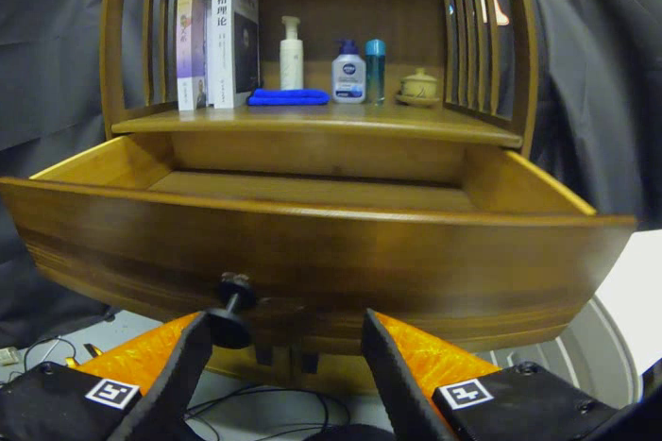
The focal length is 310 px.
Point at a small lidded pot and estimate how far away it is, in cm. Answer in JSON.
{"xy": [419, 85], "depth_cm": 50.2}
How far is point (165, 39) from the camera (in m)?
0.454
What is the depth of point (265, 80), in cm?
64.1
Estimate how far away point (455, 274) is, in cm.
13.6
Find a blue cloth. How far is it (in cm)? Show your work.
Pixel: (289, 97)
Opposite edges: (248, 97), (330, 97)
Size in pixels = 330 - 248 = 82 px
True size ≈ 13.9 cm
Distance = focal length · true size / size in pixels = 310 · 13.9 / 82 = 52.5 cm
